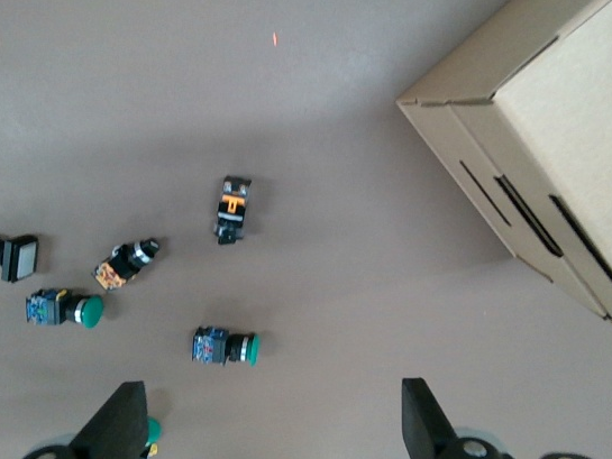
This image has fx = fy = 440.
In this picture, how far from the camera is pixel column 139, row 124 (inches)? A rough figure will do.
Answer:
~19 inches
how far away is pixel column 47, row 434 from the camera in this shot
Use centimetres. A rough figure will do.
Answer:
~59 centimetres
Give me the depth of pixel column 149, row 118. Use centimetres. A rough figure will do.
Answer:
~48 centimetres
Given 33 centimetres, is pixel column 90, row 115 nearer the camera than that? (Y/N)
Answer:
N
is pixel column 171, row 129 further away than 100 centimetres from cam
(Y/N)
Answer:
N
